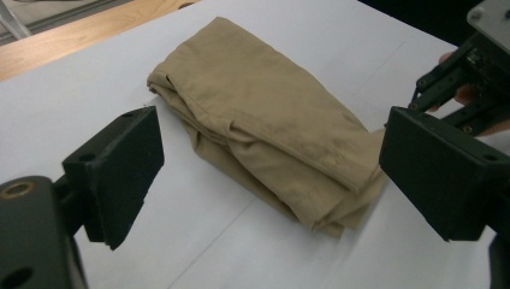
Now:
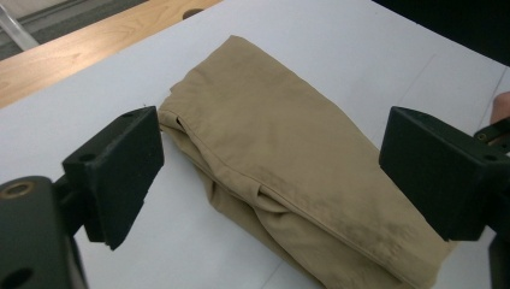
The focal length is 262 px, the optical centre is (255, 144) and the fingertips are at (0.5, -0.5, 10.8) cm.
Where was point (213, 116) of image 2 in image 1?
[198, 77]
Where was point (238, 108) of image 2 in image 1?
[221, 73]
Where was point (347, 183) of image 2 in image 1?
[305, 117]
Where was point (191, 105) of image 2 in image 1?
[180, 67]
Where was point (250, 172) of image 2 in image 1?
[226, 114]
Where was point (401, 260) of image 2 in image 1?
[343, 167]
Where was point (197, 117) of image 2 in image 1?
[184, 76]
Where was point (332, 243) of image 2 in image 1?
[291, 163]
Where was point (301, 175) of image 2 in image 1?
[267, 113]
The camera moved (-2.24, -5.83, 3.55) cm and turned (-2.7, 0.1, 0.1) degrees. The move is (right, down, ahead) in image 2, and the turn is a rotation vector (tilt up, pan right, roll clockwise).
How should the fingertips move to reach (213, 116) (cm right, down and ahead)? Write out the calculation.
Match in image 1: (198, 77)
Lens distortion: small
With the camera's turn undone = (198, 77) rotated by (2.7, -0.1, -0.1) degrees = (197, 64)
Shift in y = 64 - 116 = -52 px
Pixels from centre = 64 - 144 = -80 px
Depth = (focal length * move down - pixels from centre * move ahead) / shift = (262 * (-5.83) - (-80) * 3.55) / (-52) = (-1527.46 - (-284)) / (-52) = -1243.46 / (-52) = 23.9 cm
Right of the camera = (x - centre x) * depth / focal length = (213 - 255) * 23.9 / 262 = -3.8 cm
Down from the camera = (y - centre y) * depth / focal length = (116 - 144) * 23.9 / 262 = -2.6 cm
From the fingertips = (right, down, depth) - fingertips = (-3.8, -2.6, 23.9) - (0.5, -0.5, 10.8) = (-4.3, -2.1, 13.1) cm
Would the fingertips close on that exact spot? no
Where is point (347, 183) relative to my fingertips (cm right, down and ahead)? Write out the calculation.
Match in image 1: (305, 117)
Lens distortion: small
With the camera's turn undone = (305, 117) rotated by (2.7, -0.1, -0.1) degrees = (305, 104)
Shift in y = 104 - 183 = -79 px
Pixels from centre = 104 - 144 = -40 px
Depth = (focal length * move down - pixels from centre * move ahead) / shift = (262 * (-5.83) - (-40) * 3.55) / (-79) = (-1527.46 - (-142)) / (-79) = -1385.46 / (-79) = 17.5 cm
Right of the camera = (x - centre x) * depth / focal length = (347 - 255) * 17.5 / 262 = 6.1 cm
Down from the camera = (y - centre y) * depth / focal length = (183 - 144) * 17.5 / 262 = 2.6 cm
From the fingertips = (right, down, depth) - fingertips = (6.1, 2.6, 17.5) - (0.5, -0.5, 10.8) = (5.6, 3.1, 6.7) cm
Would the fingertips close on that exact spot? no
